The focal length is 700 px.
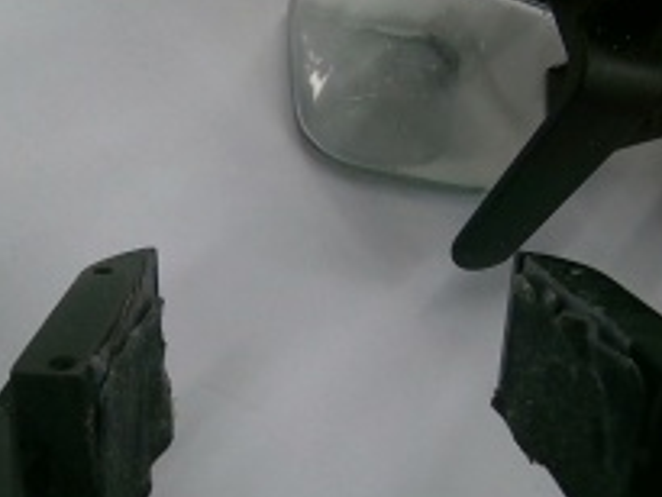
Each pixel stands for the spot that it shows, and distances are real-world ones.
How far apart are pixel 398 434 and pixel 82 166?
0.314ft

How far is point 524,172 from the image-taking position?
16.0 cm

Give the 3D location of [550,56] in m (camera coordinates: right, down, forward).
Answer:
(0.056, -0.049, 0.191)

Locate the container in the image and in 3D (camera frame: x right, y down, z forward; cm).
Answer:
[389,85], at (1.6, -4.6, 20.6)

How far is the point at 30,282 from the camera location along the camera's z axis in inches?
5.54

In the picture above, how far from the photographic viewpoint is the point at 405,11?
0.643 ft

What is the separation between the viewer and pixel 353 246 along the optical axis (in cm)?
18.1

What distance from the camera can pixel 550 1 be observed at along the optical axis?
167mm

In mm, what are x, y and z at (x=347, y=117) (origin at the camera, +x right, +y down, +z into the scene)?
(4, -37, 201)

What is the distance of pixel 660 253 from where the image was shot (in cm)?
22.9

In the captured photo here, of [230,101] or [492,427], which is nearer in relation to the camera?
[492,427]

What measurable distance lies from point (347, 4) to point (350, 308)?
90 millimetres

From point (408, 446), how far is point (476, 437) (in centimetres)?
1.9

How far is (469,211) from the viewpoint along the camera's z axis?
8.05 inches

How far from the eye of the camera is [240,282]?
6.35 inches

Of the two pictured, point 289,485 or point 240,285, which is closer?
point 289,485

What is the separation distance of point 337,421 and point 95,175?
80 millimetres

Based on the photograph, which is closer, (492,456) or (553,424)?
(553,424)
